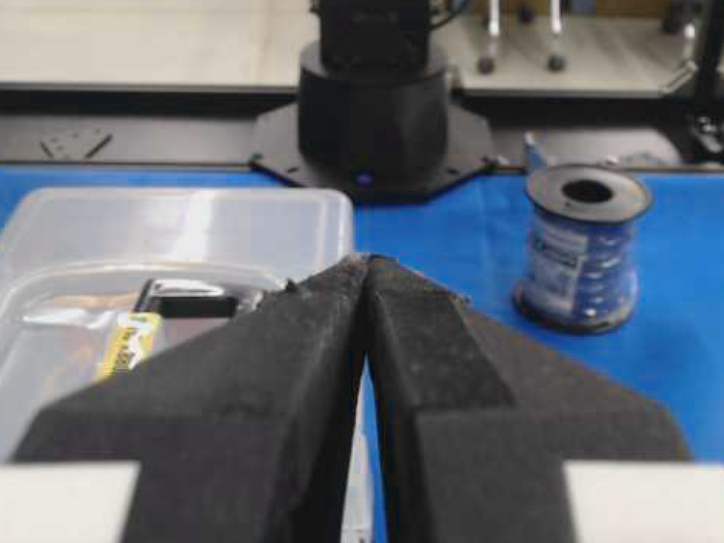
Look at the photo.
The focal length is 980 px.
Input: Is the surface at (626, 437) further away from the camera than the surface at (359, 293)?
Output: No
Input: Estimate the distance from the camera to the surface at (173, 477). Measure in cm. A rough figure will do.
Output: Maybe 8 centimetres.
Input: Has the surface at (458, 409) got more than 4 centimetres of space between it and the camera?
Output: Yes
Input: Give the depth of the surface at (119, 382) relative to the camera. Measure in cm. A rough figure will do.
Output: The depth is 10 centimetres.
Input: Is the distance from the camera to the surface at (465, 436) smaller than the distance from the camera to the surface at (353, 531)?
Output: Yes
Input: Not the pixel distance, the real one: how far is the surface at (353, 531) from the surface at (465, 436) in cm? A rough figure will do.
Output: Close to 34 centimetres.
